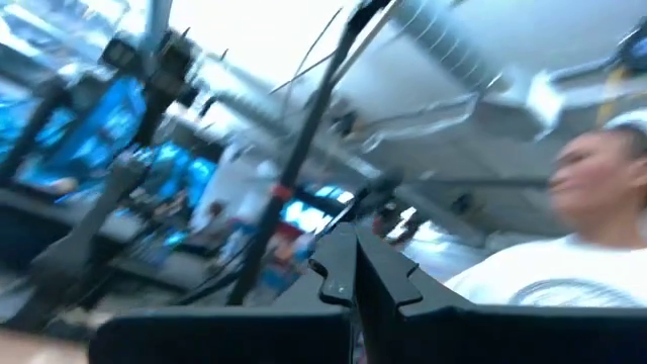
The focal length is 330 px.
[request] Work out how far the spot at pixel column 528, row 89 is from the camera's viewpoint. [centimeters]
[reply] I'd estimate 232.9 centimeters.
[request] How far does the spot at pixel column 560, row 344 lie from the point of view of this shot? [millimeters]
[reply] It's 36 millimeters away.
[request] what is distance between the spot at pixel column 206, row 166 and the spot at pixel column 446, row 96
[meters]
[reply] They're about 2.833 meters apart.
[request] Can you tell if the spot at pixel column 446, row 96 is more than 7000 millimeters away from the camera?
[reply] no
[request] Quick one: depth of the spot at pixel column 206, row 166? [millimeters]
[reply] Close to 3978 millimeters.
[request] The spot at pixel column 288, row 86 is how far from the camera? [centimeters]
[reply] I'd estimate 399.5 centimeters.
